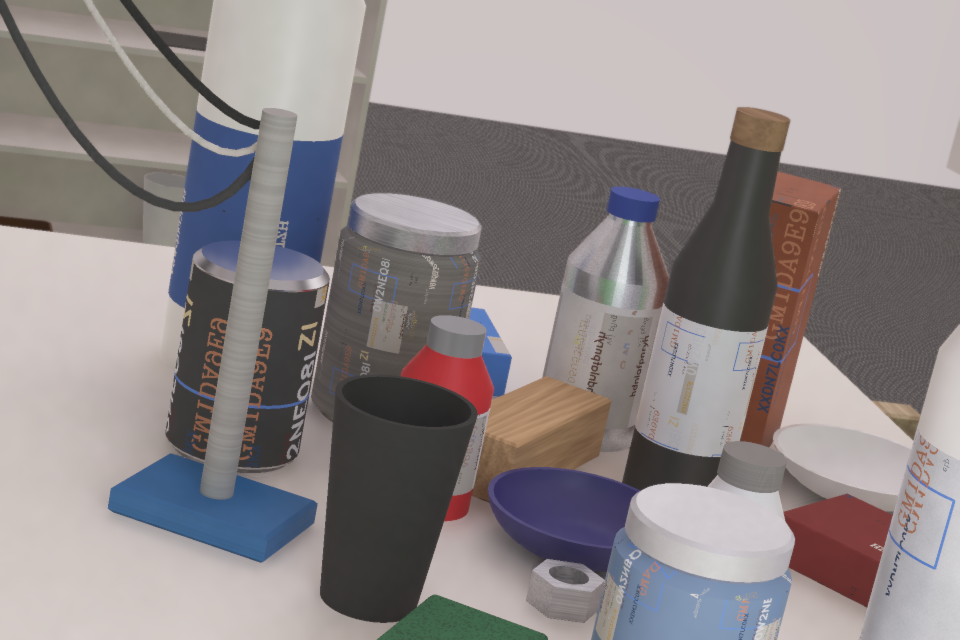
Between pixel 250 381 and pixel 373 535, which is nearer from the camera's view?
pixel 373 535

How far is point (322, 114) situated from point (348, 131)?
1.666 metres

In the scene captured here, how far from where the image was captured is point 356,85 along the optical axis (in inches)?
110.28

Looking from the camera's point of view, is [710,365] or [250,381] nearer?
[250,381]

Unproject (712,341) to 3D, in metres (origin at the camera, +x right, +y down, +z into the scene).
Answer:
(0.128, 0.012, 1.105)

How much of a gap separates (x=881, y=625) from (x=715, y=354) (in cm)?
24.9

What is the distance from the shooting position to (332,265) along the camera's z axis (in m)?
2.840

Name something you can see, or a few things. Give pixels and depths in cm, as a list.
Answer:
- cup (389,491): 91.3 cm

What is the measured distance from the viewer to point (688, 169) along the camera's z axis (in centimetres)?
561.4

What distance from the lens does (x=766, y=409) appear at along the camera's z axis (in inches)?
48.09

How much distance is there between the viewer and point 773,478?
921mm

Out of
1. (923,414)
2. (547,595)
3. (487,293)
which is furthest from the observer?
(487,293)

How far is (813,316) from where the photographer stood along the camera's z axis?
4.384m

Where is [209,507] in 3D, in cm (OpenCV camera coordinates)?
(-13.3, 9.3, 99.1)

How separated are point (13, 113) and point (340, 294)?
1768mm

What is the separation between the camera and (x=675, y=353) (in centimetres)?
111.6

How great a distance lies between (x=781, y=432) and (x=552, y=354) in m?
0.153

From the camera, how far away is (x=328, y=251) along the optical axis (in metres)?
2.865
